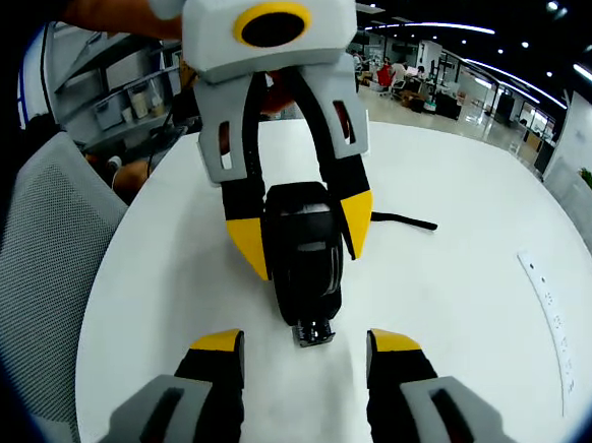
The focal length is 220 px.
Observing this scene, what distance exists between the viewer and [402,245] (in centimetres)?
20.7

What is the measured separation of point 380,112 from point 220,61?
11.865ft

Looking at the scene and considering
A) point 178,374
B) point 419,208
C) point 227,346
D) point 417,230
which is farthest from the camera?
point 419,208

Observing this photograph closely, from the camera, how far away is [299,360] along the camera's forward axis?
13.3 centimetres

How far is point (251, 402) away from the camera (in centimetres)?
10.8

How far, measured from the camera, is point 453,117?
10.750 feet

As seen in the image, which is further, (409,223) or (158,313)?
(409,223)

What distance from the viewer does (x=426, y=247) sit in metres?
0.204

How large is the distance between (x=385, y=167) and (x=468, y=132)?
4381 millimetres

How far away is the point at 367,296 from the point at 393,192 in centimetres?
16.4

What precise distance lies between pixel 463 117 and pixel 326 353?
5443mm

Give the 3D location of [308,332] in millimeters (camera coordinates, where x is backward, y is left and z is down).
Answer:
(-135, -8, 77)

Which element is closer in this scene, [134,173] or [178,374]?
[178,374]

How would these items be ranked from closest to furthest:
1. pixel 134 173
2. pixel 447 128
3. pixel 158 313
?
1. pixel 158 313
2. pixel 134 173
3. pixel 447 128

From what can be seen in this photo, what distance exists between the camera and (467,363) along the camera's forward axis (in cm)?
10.9

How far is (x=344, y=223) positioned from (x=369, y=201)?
0.066ft

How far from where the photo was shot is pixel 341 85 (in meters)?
0.098

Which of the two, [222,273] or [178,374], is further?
[222,273]

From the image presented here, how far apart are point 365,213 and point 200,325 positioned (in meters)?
0.154

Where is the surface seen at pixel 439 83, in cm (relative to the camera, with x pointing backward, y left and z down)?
(-336.0, -325.9, -326.9)

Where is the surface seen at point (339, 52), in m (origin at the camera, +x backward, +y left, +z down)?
(-0.081, -0.020, -0.085)

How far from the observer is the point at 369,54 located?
4.163 meters

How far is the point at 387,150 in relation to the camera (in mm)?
367
